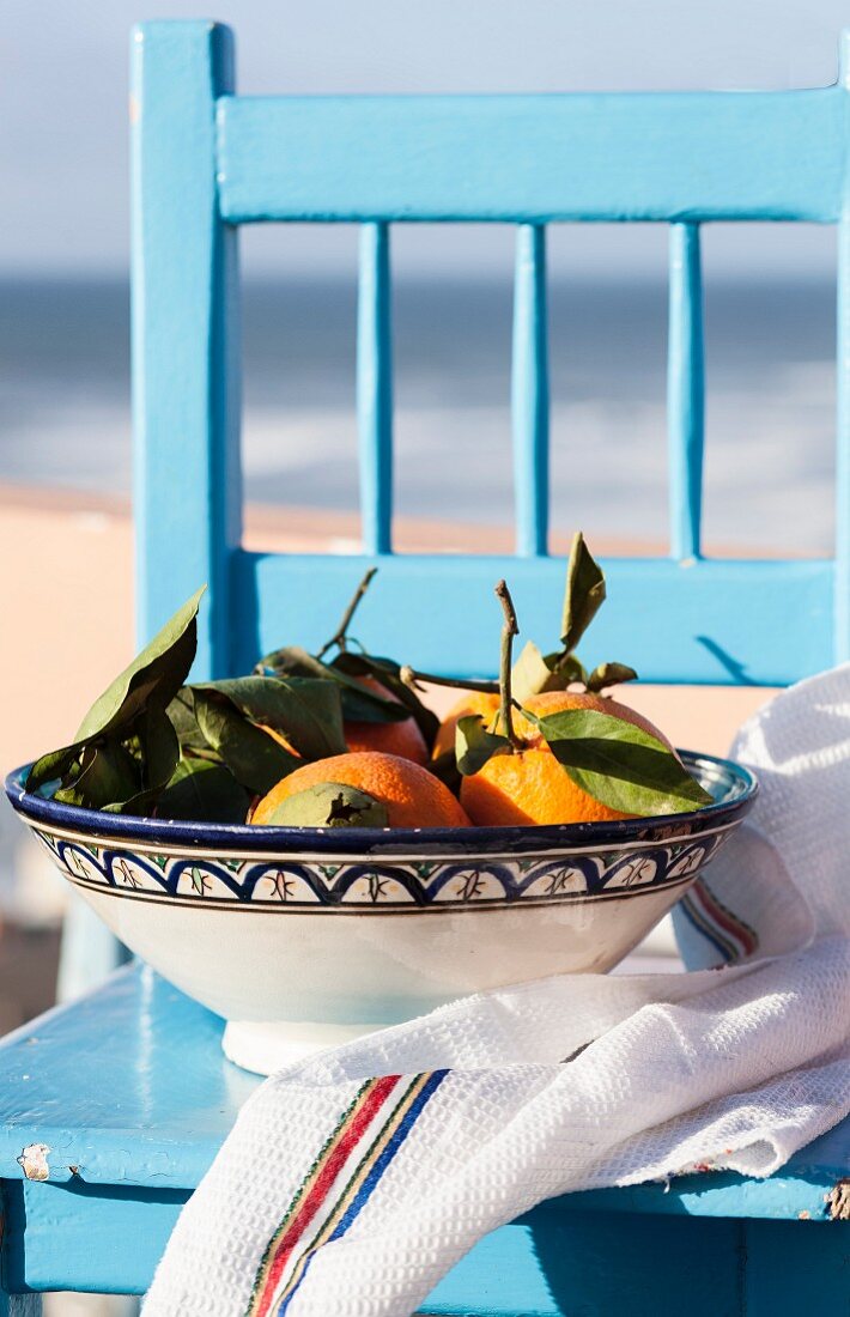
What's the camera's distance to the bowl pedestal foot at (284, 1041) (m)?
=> Around 0.808m.
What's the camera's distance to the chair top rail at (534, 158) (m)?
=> Around 1.097m.
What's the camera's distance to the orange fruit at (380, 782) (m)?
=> Around 0.770m.
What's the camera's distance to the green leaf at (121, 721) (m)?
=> Around 0.795m.
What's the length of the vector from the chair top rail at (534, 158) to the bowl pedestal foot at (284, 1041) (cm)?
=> Around 48.5cm.
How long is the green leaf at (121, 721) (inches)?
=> Around 3.4in.
